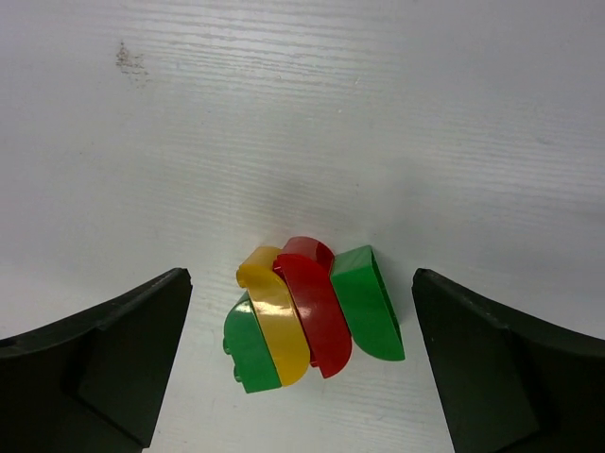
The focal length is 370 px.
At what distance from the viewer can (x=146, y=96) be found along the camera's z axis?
0.19 metres

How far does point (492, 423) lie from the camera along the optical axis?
0.09 meters

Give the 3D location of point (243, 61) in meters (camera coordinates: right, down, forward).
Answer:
(-0.027, -0.079, 0.179)

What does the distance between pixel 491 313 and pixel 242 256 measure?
134 millimetres

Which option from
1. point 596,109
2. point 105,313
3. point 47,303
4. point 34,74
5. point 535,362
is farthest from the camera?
point 47,303

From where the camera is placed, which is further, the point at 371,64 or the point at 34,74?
the point at 34,74

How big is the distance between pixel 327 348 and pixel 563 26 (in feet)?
0.57

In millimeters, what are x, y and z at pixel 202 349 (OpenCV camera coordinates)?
(-57, 73, 218)

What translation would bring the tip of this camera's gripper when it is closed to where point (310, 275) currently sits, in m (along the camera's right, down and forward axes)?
(0.005, 0.001, 0.016)

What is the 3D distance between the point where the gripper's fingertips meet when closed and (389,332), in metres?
0.05

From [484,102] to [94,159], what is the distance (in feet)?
0.66

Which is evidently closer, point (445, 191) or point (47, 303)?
point (445, 191)

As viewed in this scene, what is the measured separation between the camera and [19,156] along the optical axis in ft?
0.68

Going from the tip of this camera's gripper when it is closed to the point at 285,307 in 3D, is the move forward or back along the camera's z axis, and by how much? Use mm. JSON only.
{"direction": "forward", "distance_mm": 20}

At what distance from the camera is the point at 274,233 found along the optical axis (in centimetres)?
19.6

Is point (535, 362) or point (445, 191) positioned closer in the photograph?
point (535, 362)

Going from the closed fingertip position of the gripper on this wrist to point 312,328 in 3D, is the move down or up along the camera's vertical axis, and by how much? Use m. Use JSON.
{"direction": "down", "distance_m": 0.027}

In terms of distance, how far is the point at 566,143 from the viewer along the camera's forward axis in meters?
0.17

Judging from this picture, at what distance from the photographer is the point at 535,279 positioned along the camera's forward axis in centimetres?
18.0

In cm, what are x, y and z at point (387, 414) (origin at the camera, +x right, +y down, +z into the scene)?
(5.0, 10.8, 20.9)

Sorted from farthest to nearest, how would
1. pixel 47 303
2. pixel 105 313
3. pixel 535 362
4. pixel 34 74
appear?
pixel 47 303 → pixel 34 74 → pixel 105 313 → pixel 535 362

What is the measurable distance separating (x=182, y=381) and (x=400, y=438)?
5.21 inches

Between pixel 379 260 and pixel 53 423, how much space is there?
5.90 inches

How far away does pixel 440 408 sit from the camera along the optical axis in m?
0.20

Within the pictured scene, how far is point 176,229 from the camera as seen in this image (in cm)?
20.4

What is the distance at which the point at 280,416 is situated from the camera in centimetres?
22.0

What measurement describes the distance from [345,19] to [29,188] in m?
0.20
